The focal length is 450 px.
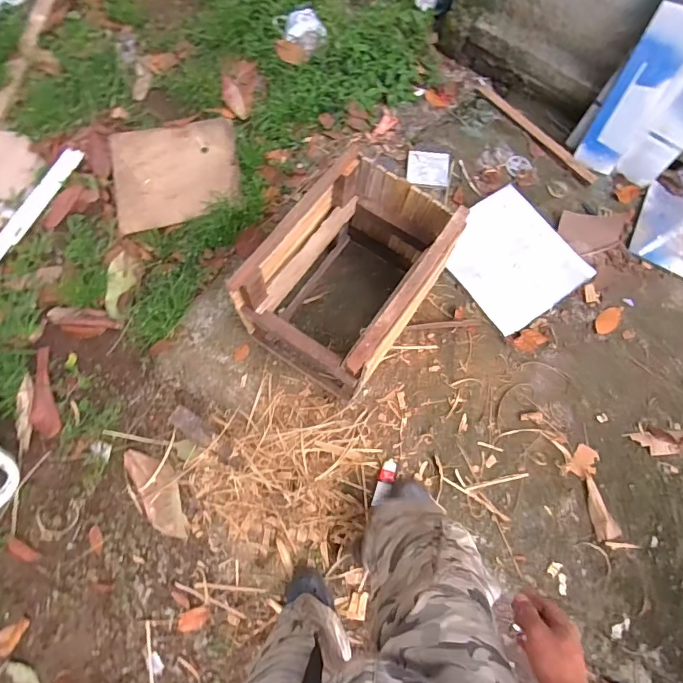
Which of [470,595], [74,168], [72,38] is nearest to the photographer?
[470,595]

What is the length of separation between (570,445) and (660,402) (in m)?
0.35

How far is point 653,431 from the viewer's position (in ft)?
4.61

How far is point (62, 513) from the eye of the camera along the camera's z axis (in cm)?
132.0

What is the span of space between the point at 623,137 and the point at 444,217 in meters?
0.92

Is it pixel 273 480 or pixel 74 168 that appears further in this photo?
pixel 74 168

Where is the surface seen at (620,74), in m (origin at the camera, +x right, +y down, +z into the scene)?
(0.938, -0.896, 1.516)

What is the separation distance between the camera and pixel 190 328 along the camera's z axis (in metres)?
1.46

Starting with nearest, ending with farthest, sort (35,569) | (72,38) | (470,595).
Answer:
(470,595), (35,569), (72,38)

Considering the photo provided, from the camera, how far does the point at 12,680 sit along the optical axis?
3.875ft

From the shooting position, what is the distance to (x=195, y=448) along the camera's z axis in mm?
1378

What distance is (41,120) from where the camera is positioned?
1.76 meters

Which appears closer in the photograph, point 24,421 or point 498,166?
point 24,421

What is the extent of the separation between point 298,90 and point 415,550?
1.64 metres

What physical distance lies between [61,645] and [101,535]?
0.28 meters

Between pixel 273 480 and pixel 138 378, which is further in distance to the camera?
pixel 138 378

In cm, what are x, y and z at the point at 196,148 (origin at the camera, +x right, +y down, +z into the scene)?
(-55.4, -73.6, 172.3)

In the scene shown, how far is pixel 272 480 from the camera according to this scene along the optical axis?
1.30 meters

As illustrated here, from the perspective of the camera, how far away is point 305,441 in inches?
52.92

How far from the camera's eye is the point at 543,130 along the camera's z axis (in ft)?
5.97

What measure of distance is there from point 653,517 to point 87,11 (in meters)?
2.90

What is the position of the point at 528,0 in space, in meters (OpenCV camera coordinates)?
(0.676, -1.234, 1.635)

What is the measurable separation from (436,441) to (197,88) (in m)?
1.62
